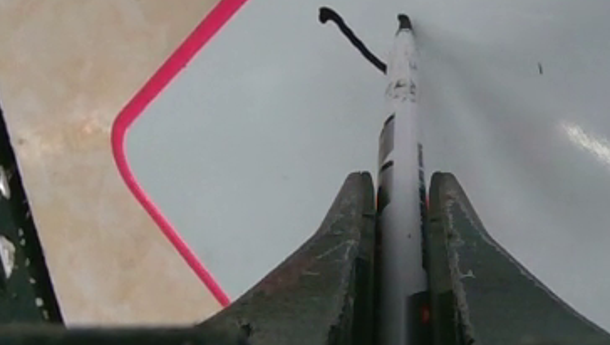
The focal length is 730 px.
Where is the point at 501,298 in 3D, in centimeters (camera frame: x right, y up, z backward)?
(2.2, -1.4, -8.1)

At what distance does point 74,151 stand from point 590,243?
0.726ft

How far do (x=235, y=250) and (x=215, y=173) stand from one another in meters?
0.033

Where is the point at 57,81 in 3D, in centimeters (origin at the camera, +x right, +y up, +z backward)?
(-10.1, 3.9, -32.0)

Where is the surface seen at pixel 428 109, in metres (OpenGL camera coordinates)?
(0.033, 0.017, -0.193)

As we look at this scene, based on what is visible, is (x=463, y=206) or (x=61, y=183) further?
(x=61, y=183)

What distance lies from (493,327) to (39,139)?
283 millimetres

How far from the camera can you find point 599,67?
156 mm

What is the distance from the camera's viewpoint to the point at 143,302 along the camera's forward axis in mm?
329

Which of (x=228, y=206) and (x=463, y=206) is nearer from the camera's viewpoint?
(x=463, y=206)

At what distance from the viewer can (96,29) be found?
318 millimetres

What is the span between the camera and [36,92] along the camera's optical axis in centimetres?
32.1

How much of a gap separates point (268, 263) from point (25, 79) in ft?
0.442

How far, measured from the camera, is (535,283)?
0.281 feet

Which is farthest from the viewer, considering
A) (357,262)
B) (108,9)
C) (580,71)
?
(108,9)

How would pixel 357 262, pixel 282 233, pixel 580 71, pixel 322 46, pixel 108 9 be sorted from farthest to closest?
pixel 108 9 > pixel 282 233 > pixel 322 46 > pixel 580 71 > pixel 357 262

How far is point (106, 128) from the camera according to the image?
32.2 cm

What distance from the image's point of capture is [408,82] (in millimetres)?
161

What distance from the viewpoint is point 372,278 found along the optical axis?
89 millimetres

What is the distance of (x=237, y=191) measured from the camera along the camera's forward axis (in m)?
0.259

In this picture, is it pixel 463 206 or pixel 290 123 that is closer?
pixel 463 206

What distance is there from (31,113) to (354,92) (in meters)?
0.171

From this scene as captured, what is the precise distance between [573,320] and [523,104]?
108mm
